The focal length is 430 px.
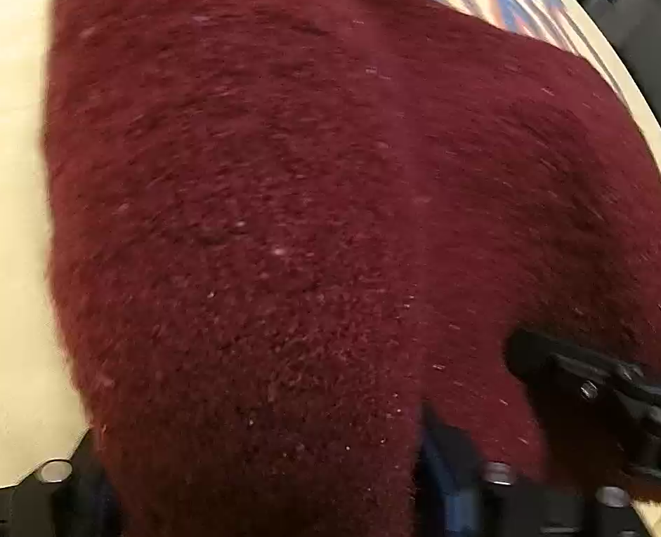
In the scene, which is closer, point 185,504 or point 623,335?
point 185,504

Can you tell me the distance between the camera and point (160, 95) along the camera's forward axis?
0.075 meters

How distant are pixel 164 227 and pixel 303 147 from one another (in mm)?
29

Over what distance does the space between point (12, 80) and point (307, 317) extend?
167mm

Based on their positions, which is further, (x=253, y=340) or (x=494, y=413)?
(x=494, y=413)

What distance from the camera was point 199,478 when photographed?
0.063m

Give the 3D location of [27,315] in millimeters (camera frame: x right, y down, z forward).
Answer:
(-98, 15, 115)

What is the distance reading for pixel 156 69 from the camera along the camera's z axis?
77 mm

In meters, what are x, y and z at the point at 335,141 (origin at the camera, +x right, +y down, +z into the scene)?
(0.001, -0.025, 0.082)

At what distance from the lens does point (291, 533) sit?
0.214 feet

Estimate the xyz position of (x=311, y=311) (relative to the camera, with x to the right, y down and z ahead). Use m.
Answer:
(-0.003, 0.007, 0.070)

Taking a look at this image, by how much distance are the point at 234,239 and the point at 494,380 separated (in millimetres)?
107

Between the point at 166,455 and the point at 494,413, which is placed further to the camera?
the point at 494,413

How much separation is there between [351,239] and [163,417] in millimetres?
45

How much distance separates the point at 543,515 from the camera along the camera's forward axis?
6.0 cm

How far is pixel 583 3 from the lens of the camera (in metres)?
1.377

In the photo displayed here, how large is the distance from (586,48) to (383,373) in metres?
0.526

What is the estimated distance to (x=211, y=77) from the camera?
7.6 cm

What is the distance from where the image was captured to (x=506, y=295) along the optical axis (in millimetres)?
148

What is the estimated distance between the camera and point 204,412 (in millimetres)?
63
